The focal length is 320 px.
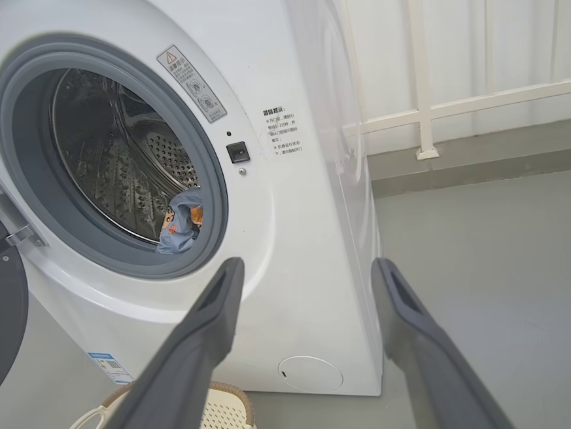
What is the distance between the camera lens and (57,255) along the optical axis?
551 millimetres

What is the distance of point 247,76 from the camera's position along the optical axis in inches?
11.99

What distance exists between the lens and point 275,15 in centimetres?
27.2

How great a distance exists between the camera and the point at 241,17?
279 mm

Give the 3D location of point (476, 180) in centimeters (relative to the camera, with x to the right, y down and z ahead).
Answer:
(61.2, -10.9, 99.9)

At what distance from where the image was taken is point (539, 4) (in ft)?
2.81

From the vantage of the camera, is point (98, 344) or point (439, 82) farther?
point (439, 82)

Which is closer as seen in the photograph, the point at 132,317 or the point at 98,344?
the point at 132,317

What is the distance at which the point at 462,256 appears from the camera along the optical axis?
2.502ft

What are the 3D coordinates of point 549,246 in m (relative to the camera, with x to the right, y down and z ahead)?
(0.604, 0.074, 0.699)

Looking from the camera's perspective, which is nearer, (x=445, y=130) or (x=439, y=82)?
(x=439, y=82)

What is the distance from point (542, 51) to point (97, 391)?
152.9cm

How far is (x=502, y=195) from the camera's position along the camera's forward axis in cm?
90.5

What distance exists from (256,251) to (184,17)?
0.909 ft

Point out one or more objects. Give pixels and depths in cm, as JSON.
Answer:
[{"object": "white railing", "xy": [421, 111], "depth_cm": 103.7}]

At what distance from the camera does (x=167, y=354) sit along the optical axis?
0.07m

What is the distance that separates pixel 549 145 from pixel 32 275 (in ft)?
4.42

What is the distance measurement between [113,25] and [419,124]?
0.97 metres
